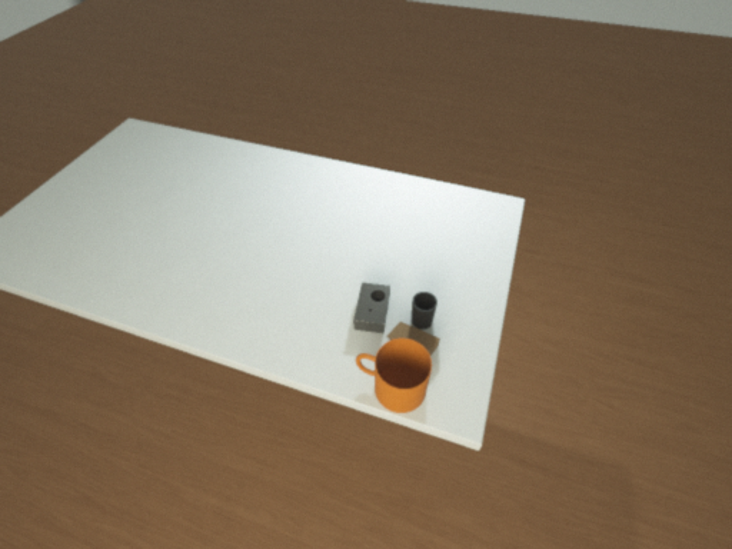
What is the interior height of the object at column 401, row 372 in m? 0.09 m.
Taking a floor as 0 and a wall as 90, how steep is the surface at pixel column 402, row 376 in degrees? 0°.
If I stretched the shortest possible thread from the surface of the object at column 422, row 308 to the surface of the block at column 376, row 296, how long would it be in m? 0.05 m.
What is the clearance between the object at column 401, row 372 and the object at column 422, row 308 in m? 0.08 m.
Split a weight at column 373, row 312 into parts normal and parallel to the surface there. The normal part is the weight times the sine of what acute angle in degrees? 90°.
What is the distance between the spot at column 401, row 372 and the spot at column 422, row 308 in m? 0.15 m.
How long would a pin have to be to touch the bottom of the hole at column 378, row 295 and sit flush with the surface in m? 0.03 m.
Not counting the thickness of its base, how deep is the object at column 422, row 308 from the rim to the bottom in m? 0.06 m.
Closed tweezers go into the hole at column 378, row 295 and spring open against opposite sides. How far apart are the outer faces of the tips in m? 0.03 m.
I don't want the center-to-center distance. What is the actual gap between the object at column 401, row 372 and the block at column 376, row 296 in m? 0.07 m.
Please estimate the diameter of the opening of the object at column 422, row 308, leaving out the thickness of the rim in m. 0.04 m.
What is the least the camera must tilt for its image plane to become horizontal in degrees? 40°.
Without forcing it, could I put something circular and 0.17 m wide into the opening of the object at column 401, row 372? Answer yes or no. No.
